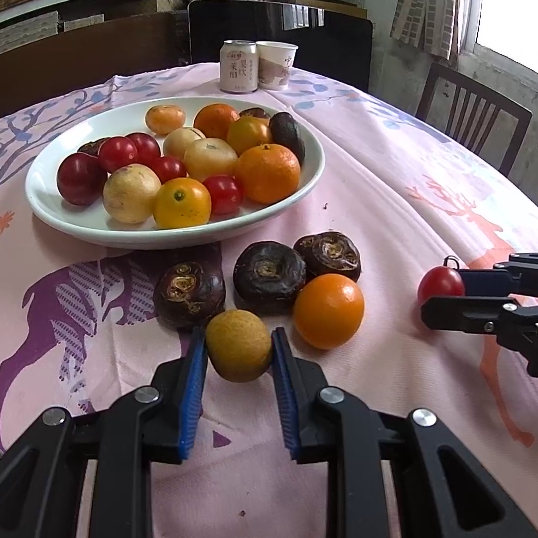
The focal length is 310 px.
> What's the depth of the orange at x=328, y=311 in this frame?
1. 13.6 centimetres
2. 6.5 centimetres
1
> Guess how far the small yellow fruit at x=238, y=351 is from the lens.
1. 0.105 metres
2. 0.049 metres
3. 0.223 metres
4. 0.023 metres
1
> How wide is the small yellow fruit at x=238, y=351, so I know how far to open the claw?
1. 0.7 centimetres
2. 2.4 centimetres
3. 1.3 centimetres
2
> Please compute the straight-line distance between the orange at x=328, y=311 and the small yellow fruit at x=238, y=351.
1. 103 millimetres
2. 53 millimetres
2
